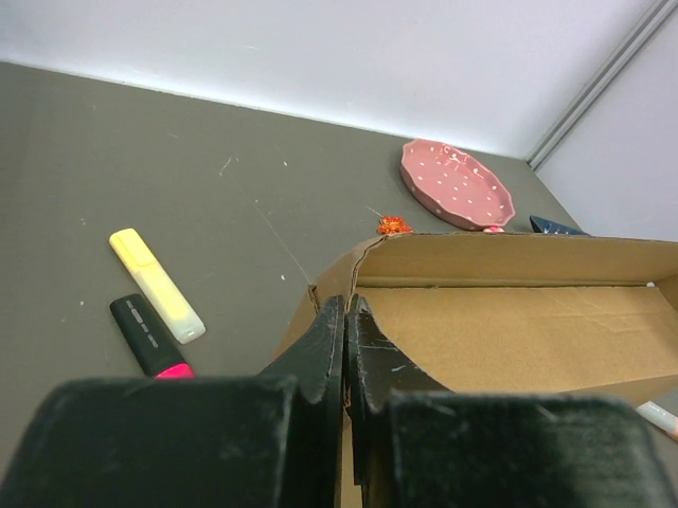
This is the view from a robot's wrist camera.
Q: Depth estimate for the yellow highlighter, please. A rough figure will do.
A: 13 inches from the camera.
